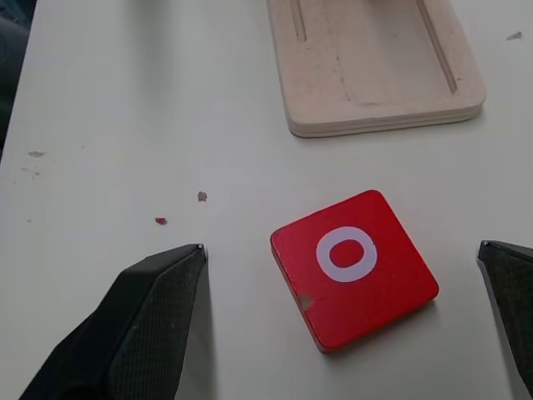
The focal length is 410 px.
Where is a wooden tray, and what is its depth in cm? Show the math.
Pixel: (376, 59)
Opposite edges: (275, 54), (463, 32)
Size in the image = √((463 − 275)² + (54 − 32)²) = 189 px
True size ≈ 6.4 cm
Depth = focal length × true size / size in the image = 410 × 6.4 / 189 = 13.9 cm
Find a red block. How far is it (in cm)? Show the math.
Pixel: (355, 273)
Opposite edges: (324, 209), (383, 326)
Size in the image = √((383 − 324)² + (326 − 209)²) = 131 px
True size ≈ 3.2 cm
Depth = focal length × true size / size in the image = 410 × 3.2 / 131 = 10.0 cm
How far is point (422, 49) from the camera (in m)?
0.138
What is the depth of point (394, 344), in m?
0.100
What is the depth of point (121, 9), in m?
0.146
